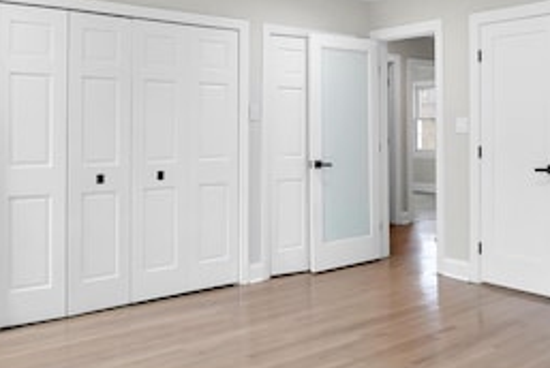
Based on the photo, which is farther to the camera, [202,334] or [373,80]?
[373,80]

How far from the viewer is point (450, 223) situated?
5.12m

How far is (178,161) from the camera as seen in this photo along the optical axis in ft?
16.4

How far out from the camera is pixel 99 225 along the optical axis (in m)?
4.75

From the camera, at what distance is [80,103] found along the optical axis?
462cm

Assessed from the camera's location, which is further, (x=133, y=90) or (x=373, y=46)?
(x=373, y=46)

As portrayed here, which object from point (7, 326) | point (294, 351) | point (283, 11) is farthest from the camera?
point (283, 11)

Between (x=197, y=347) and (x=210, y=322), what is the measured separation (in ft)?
1.58

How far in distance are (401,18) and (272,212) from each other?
2.13 metres

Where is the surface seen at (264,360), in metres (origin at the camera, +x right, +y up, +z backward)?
(-0.02, -0.97, -3.59)

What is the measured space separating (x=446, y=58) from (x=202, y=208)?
7.77 ft

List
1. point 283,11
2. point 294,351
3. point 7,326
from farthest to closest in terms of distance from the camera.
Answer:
point 283,11 > point 7,326 > point 294,351

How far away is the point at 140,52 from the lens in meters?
4.78

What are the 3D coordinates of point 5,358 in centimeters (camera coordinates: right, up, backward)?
(-144, -96, -399)

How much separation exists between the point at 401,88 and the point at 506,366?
5.42 metres

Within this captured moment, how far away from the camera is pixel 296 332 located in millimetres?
3997

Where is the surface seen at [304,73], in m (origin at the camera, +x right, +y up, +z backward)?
(0.29, 0.99, -5.49)

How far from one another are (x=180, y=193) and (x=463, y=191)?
227 cm

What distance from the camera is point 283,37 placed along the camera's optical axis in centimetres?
538

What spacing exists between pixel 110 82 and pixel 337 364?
8.55 ft

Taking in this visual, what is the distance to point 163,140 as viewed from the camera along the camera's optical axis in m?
4.92

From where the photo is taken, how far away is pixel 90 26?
4.61 meters
